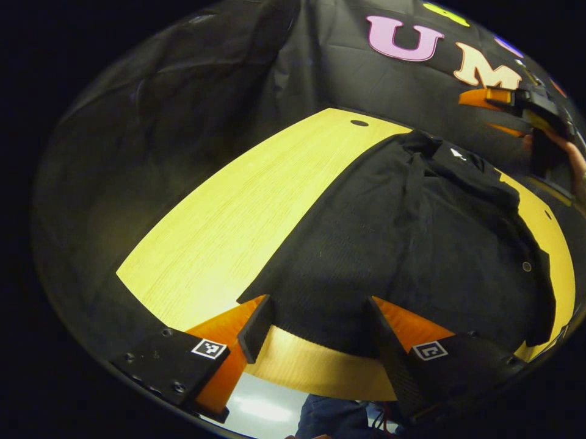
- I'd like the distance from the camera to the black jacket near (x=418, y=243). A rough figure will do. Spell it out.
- sixteen centimetres
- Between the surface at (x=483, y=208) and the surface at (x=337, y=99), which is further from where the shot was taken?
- the surface at (x=337, y=99)
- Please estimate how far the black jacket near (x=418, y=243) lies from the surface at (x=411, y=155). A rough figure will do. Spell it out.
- twenty-two centimetres
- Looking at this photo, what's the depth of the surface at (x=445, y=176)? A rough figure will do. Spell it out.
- twenty-four centimetres
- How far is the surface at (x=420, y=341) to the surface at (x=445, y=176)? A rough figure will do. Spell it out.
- thirty-one centimetres
